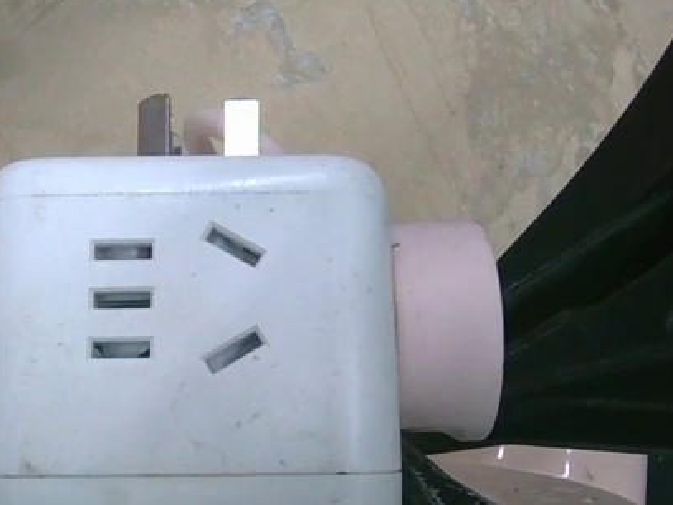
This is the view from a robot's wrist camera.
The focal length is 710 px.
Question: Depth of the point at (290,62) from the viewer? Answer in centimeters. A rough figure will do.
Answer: 38 centimeters

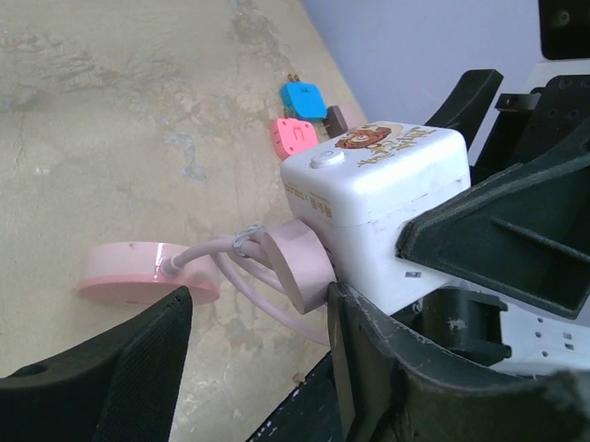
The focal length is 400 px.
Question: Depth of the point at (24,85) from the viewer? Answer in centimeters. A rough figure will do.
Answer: 33 centimeters

